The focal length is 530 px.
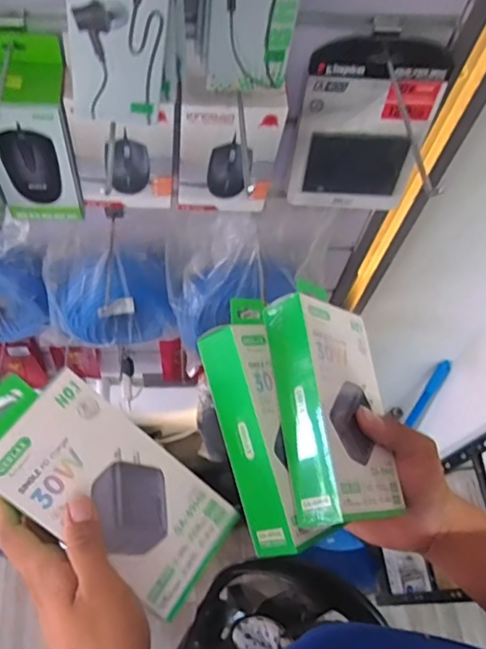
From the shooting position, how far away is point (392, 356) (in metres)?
1.25

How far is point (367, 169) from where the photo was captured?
58.9 centimetres

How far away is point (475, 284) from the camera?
1.05m

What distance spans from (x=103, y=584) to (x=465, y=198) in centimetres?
93.9

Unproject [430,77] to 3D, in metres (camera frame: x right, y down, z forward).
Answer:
(0.165, -0.216, 0.512)

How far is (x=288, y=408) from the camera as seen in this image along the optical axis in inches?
15.18

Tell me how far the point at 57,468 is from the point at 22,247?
0.39 metres

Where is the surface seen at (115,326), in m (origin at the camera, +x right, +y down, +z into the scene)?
(-0.183, 0.004, 0.753)

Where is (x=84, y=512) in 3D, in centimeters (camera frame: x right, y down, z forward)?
(-10.2, 12.1, 32.7)

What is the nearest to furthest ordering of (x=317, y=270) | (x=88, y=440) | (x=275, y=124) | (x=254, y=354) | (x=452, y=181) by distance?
(x=88, y=440)
(x=254, y=354)
(x=275, y=124)
(x=317, y=270)
(x=452, y=181)

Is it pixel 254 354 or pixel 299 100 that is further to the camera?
pixel 299 100

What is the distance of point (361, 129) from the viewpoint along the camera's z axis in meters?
0.55

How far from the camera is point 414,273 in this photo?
3.791 feet

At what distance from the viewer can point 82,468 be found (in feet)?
1.13

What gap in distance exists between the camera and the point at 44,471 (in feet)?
1.09

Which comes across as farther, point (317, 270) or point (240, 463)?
point (317, 270)

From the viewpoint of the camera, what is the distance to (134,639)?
302mm

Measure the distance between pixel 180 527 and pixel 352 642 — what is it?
0.15 m

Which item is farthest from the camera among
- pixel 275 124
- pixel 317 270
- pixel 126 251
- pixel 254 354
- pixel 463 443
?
pixel 463 443

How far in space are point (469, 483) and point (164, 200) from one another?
1049mm

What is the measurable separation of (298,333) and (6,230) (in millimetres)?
411

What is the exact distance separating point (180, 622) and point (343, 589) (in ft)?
2.60

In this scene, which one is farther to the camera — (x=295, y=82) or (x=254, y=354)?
(x=295, y=82)
